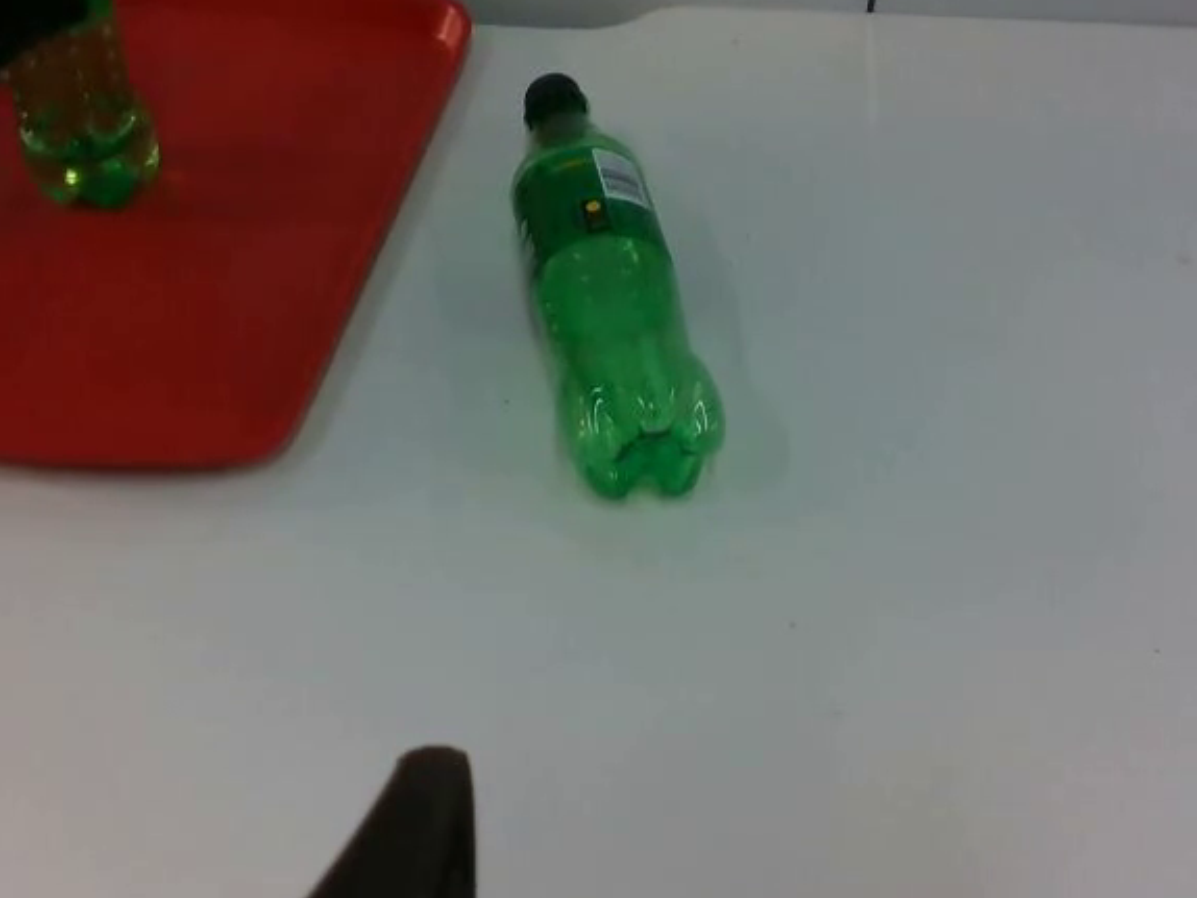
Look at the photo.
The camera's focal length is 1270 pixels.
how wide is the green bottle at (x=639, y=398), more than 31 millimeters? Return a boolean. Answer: true
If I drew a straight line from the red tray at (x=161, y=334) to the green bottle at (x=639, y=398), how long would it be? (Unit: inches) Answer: It comes to 8.8 inches.
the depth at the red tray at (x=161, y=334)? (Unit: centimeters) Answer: Depth: 55.8 centimeters.
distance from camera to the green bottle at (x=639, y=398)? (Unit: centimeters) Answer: It's roughly 46.6 centimeters from the lens.
